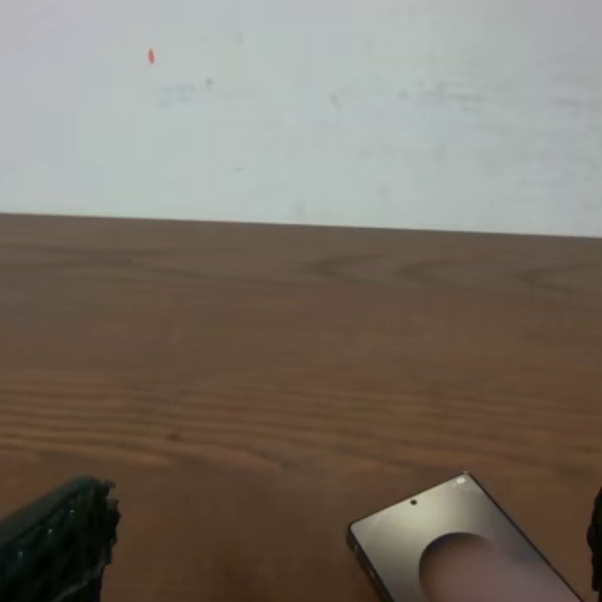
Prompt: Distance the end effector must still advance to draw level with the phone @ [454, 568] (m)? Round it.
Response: Close to 0.11 m.

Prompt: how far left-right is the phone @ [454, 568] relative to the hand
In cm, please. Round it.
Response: Roughly 5 cm to the right for the phone @ [454, 568].

